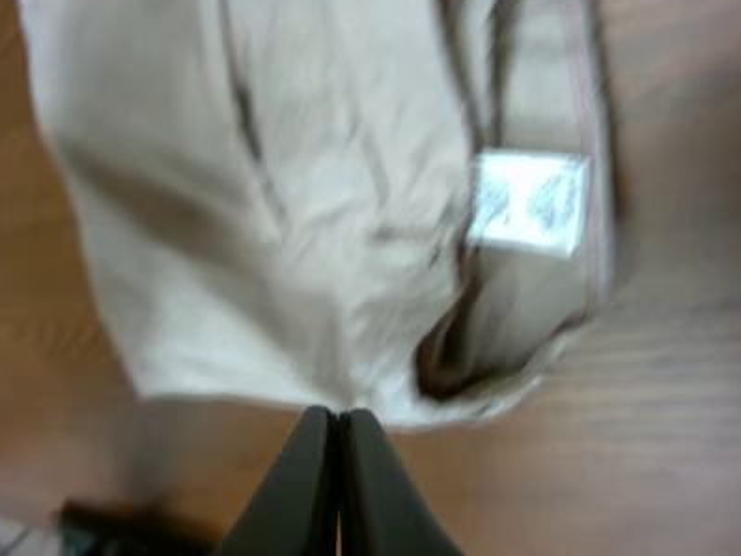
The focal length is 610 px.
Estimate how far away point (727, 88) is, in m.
0.215
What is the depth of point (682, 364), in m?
0.255
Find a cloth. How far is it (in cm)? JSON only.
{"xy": [301, 40], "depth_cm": 26.1}
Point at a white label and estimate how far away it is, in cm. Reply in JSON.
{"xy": [531, 183], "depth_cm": 23.7}
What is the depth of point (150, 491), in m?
0.534
